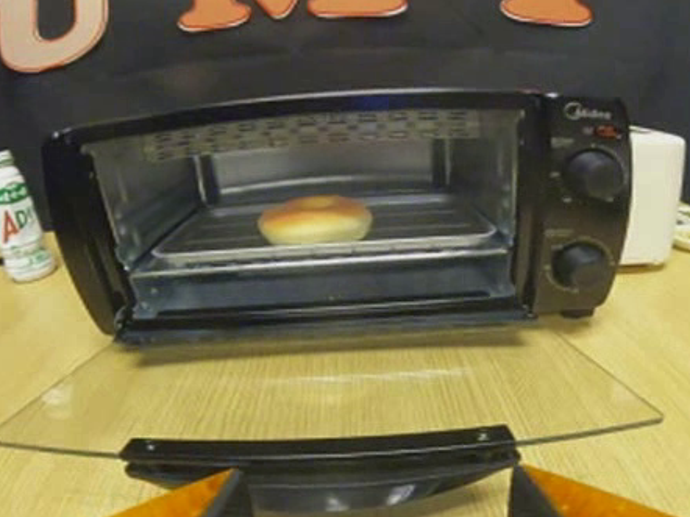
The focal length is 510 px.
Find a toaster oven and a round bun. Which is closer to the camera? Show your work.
Toaster oven: pixel (387, 208), depth: about 41.5 cm
Round bun: pixel (311, 219), depth: about 35.0 cm
Comparison: 35.0 < 41.5
Answer: round bun
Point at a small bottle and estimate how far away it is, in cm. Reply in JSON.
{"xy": [7, 196], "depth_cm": 47.8}
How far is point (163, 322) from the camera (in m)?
0.33
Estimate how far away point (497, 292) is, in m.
0.33
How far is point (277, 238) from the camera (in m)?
0.35
